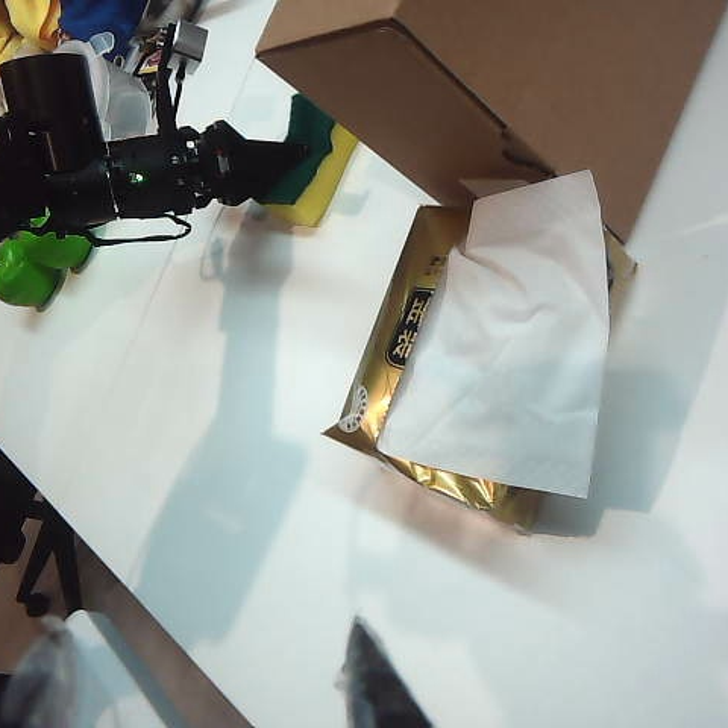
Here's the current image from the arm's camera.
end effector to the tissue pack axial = 20.6 centimetres
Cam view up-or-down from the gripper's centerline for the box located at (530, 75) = Up
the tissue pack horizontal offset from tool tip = Right: 6.4 centimetres
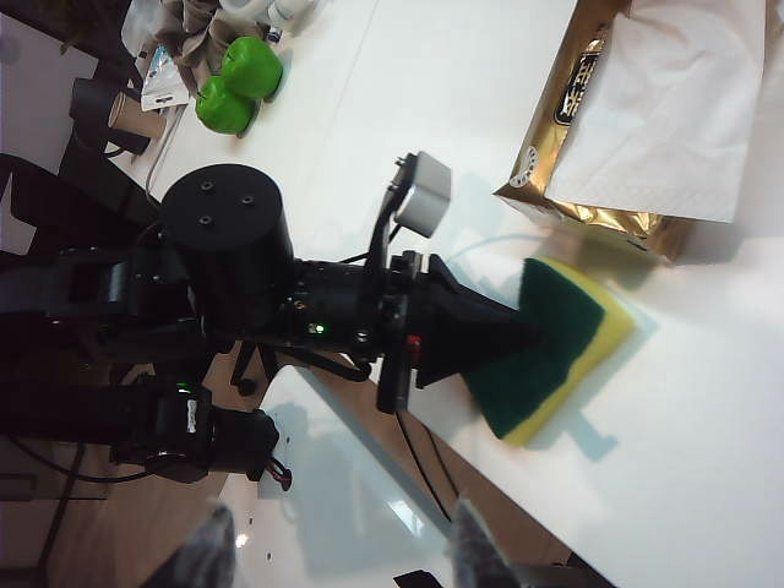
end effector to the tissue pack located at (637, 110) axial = 22.1 centimetres
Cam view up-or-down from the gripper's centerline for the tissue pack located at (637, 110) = Up
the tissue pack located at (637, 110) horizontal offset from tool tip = Right: 12.1 centimetres
